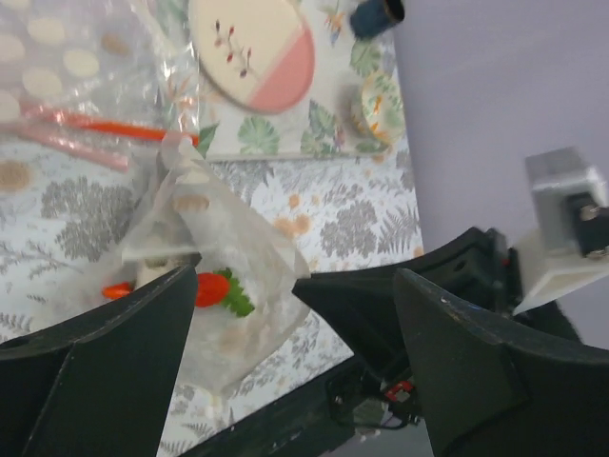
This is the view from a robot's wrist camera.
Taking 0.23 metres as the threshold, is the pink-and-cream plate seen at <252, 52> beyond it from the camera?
yep
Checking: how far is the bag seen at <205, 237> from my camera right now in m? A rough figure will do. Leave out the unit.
0.31
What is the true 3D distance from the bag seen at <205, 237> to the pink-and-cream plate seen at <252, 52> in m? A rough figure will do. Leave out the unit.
0.34
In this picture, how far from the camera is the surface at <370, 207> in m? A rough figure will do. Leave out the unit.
0.70
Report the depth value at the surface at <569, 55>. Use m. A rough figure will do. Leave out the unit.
0.60
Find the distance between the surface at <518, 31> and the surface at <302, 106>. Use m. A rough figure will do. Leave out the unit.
0.41
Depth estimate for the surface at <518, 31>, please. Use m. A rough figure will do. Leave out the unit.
0.65
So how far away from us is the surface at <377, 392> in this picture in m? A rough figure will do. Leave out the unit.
0.64
